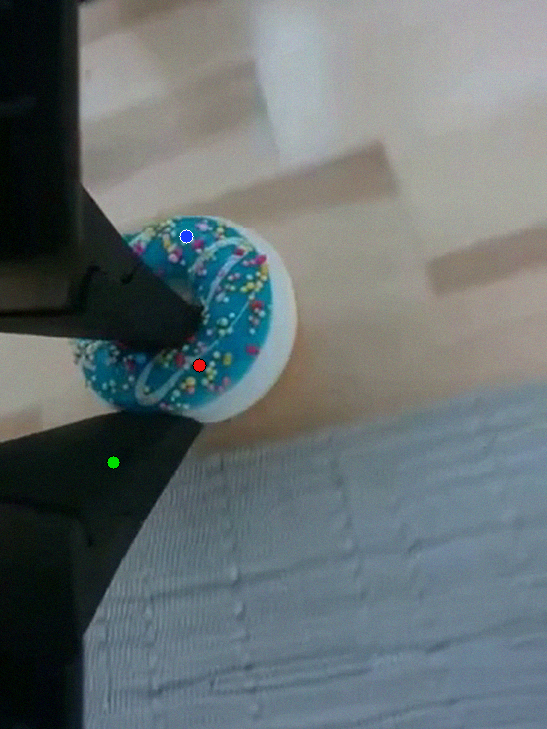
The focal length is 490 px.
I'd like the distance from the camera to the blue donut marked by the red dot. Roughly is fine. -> 0.10 meters.
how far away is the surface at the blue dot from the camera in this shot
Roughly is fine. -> 0.11 meters.
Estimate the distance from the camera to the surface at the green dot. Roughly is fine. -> 0.07 meters.
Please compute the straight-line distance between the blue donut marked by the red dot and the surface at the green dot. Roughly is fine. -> 0.03 meters.
